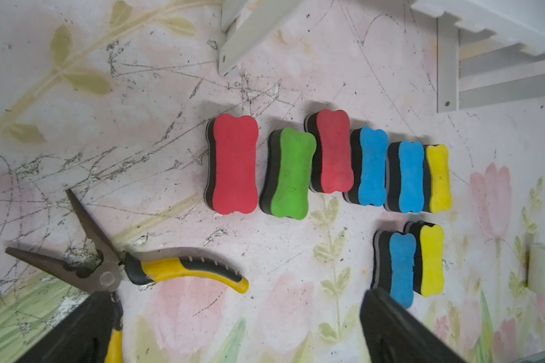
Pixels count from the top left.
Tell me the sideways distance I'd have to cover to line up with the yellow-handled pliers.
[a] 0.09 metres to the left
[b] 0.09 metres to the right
[a] 0.09 metres to the left
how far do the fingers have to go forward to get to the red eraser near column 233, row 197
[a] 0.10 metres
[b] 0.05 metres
[a] 0.10 metres
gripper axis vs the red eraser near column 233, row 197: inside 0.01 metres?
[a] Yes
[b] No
[b] No
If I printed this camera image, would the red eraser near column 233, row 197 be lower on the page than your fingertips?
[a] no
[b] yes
[a] no
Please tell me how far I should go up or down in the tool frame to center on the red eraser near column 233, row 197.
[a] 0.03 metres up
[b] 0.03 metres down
[b] 0.03 metres down
